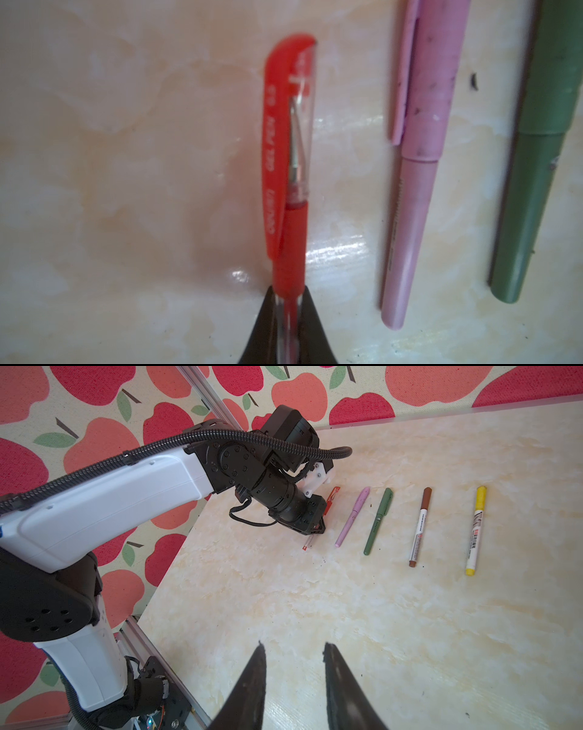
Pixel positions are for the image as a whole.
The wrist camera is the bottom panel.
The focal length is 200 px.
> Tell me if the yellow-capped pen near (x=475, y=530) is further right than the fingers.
yep
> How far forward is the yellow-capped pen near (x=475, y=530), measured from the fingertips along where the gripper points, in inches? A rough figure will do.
9 inches
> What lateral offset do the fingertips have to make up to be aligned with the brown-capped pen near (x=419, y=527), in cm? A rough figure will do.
right 22 centimetres
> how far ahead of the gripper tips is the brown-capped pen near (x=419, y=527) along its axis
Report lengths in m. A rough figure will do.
0.26 metres
